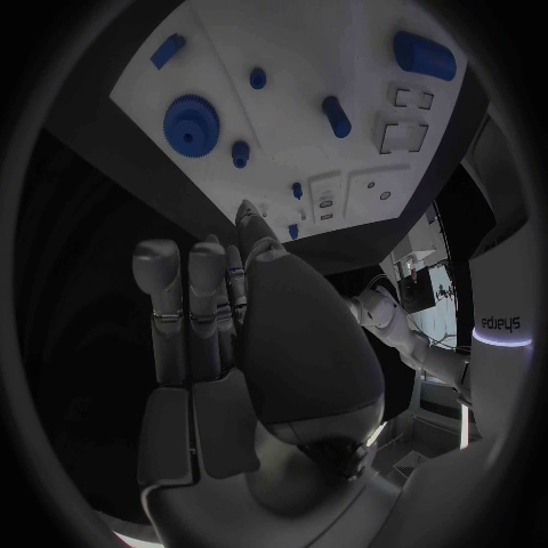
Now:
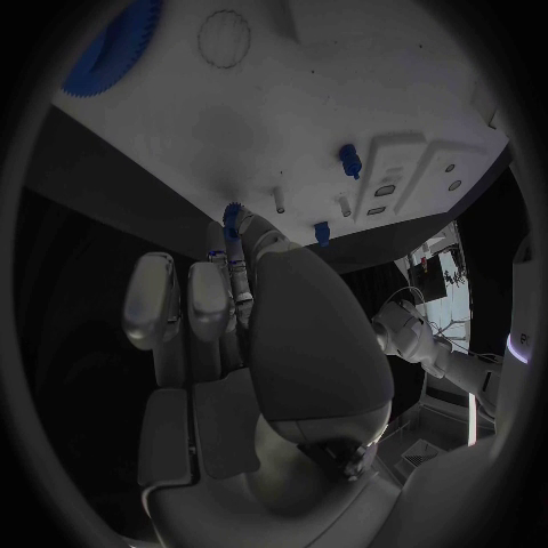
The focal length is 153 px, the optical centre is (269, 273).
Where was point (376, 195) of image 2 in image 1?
[321, 207]
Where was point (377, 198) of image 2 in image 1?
[322, 208]
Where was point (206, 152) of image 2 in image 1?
[229, 186]
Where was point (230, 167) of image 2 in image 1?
[239, 193]
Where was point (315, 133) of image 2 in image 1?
[277, 179]
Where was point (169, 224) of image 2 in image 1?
[201, 219]
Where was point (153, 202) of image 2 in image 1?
[196, 205]
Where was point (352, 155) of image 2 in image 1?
[296, 188]
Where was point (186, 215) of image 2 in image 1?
[213, 214]
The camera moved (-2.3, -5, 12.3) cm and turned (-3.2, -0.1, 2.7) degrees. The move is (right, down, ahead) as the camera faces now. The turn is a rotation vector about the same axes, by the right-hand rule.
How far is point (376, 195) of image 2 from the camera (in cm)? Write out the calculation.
Same point in image 1: (321, 207)
Lens distortion: too large to triangulate
Depth by eye: about 13.3 cm
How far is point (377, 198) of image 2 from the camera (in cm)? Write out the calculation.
Same point in image 1: (322, 208)
Lens distortion: too large to triangulate
Depth by eye: about 13.6 cm
